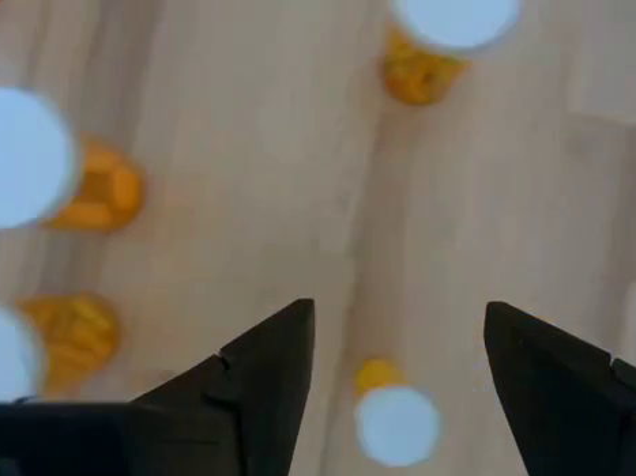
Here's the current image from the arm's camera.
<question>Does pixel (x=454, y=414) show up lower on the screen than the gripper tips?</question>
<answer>yes</answer>
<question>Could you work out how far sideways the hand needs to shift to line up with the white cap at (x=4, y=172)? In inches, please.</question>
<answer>left: 4.8</answer>
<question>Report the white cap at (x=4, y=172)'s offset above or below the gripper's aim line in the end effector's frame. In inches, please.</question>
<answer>up: 1.2</answer>
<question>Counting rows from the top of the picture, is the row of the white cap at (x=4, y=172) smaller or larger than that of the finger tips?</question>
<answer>smaller</answer>
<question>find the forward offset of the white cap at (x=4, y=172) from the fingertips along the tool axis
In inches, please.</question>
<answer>1.5</answer>
